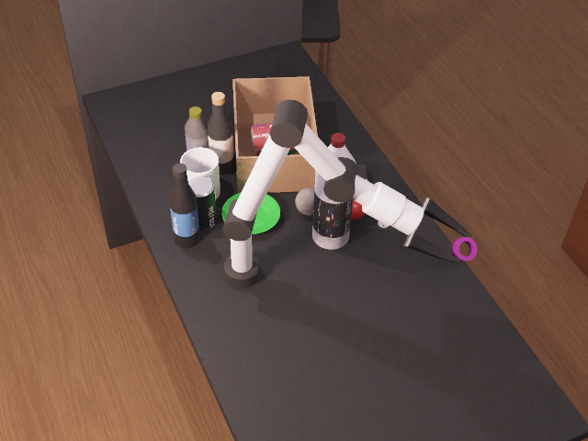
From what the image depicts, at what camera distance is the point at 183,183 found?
6.193ft

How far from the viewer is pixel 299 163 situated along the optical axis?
2.08 meters

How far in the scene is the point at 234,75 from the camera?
2.46 meters

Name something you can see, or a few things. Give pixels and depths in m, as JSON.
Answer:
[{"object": "ball", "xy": [305, 201], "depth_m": 2.054}]

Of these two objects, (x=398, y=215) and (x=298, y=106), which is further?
(x=398, y=215)

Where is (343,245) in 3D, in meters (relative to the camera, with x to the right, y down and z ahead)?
(0.115, 0.059, 2.036)

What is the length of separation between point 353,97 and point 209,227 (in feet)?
4.93

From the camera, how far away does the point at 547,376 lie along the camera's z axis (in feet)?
5.93

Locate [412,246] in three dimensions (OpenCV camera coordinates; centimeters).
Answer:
(23.9, 5.3, 174.7)

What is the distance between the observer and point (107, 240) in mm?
2828

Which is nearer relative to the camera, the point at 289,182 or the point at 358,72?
the point at 289,182

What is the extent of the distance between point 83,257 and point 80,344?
0.34m

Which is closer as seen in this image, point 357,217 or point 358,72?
point 357,217

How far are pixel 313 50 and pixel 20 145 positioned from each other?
4.069 feet

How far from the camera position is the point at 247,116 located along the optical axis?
2.34m

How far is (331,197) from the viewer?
1724 millimetres

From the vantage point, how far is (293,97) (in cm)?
231.2

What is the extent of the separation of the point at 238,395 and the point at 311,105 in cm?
79.2
